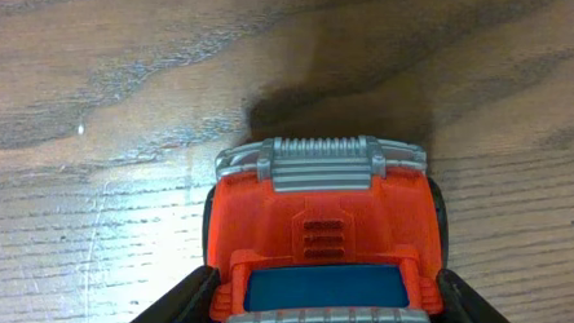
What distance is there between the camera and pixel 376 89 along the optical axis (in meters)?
0.124

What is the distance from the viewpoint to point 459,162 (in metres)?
0.128

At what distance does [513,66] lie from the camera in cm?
11.9

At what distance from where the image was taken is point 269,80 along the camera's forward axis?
0.126m

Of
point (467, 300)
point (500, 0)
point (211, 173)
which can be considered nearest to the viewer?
point (467, 300)

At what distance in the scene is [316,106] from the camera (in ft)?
0.416

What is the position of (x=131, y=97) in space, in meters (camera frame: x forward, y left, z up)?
(0.130, 0.047, 0.019)

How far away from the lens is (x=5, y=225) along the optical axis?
0.147m

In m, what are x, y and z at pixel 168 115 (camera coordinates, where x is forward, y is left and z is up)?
(0.131, 0.036, 0.014)

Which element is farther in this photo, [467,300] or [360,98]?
[360,98]

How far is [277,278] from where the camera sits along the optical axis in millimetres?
83

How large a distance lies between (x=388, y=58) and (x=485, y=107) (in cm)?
3.4

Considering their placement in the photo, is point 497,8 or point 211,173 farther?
point 211,173

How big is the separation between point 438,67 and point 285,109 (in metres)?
0.048

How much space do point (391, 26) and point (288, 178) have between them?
0.058 metres

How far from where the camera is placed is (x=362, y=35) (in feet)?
0.392

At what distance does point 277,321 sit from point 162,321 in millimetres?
20

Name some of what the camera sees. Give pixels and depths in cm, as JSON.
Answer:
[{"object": "red toy truck", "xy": [325, 211], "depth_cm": 9.0}]
